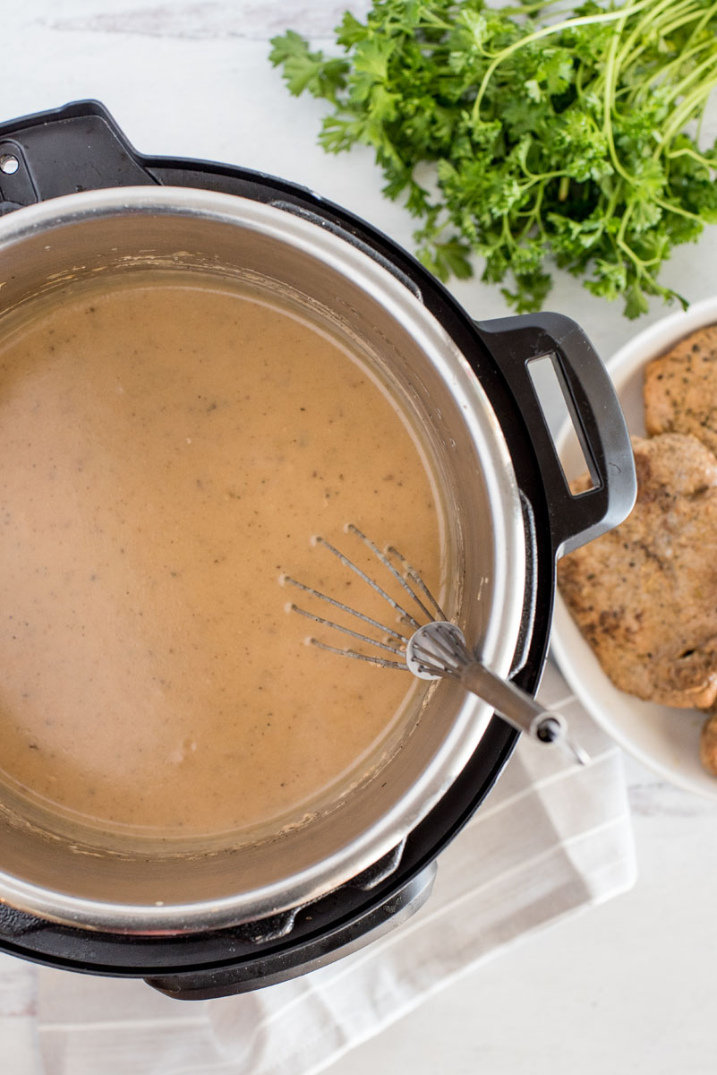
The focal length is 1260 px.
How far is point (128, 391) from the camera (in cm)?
57.1
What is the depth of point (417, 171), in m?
0.647
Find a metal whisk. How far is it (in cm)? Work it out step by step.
Pixel: (432, 646)
Edge pixels: (314, 541), (587, 758)
Size in the image = √((587 - 314)² + (758 - 541)²) = 349 px
Physical size ≈ 13.4 cm
Depth = focal length · physical size / size in the image = 1260 · 13.4 / 349 = 48.4 cm
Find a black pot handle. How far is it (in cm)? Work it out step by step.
Pixel: (583, 414)
Edge pixels: (532, 315), (607, 528)
Size in the image = √((607 - 532)² + (528 - 315)²) = 226 px
Physical size ≈ 9.0 cm
Depth = focal length · physical size / size in the image = 1260 · 9.0 / 226 = 50.2 cm
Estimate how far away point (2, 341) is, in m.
0.582
